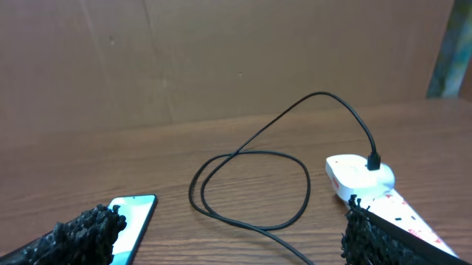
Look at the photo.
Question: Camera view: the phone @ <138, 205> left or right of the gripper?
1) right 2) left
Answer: 2)

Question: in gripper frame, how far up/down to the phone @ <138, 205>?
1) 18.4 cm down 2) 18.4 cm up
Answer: 1)

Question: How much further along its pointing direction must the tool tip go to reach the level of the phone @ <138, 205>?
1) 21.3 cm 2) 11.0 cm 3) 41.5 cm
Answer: 1)

